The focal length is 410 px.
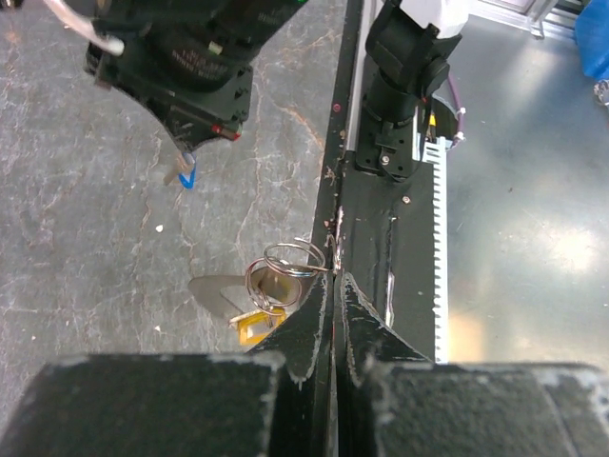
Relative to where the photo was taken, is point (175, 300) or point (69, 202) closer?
point (175, 300)

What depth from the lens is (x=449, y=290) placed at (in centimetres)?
43.4

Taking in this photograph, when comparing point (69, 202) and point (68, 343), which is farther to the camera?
point (69, 202)

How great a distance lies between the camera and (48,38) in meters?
0.495

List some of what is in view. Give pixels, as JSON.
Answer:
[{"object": "yellow-gold key", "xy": [256, 327]}, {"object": "keyring", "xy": [291, 259]}]

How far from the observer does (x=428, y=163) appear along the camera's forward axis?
1.645 ft

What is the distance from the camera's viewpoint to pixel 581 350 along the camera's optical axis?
42.7cm

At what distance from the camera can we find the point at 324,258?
1.406ft

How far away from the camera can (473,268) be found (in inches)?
17.70

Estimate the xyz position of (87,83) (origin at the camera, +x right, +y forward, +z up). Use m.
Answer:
(-0.241, 0.478, 0.162)

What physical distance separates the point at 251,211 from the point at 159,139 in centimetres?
13.1

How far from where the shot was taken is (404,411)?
0.030 m

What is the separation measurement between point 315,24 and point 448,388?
24.63 inches

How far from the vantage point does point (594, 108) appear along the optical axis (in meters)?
0.601

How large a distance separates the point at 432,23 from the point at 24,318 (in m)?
0.446

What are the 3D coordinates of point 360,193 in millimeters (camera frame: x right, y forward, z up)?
(65, 469, 40)

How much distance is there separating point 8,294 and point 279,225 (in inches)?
9.65

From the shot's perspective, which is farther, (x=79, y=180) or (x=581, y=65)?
(x=581, y=65)
